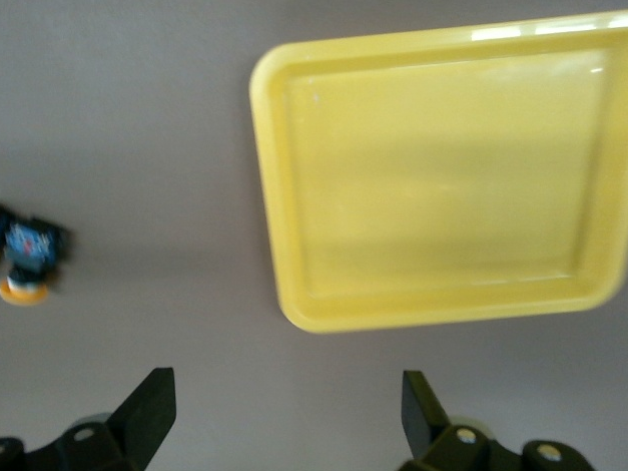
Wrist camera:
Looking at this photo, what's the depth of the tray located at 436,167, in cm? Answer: 36.1
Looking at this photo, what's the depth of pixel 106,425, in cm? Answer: 11.3
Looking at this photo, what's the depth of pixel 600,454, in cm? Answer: 48.2
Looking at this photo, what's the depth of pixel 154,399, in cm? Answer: 13.1
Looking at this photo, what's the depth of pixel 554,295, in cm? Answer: 38.6
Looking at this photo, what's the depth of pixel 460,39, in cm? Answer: 30.0
